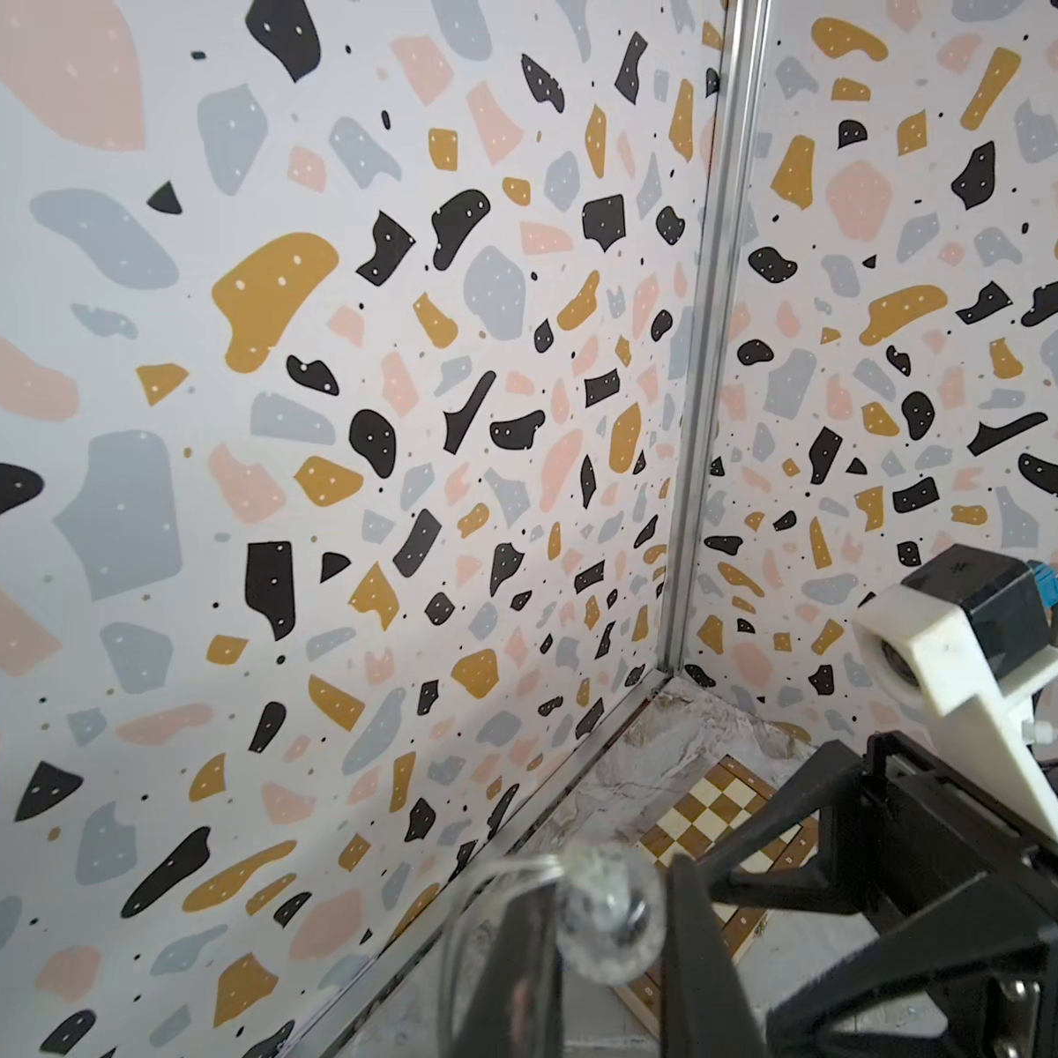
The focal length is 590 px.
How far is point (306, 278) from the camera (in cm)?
30.7
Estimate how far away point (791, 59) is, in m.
0.52
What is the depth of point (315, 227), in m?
0.30
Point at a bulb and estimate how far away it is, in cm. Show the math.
Location: (612, 901)
Edge pixels: (558, 914), (665, 914)
Apparent size = 665 - 558 = 107 px
Physical size: about 1.4 cm
Depth = focal length * physical size / apparent size = 590 * 1.4 / 107 = 7.7 cm
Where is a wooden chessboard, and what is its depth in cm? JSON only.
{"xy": [729, 795], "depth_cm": 60.7}
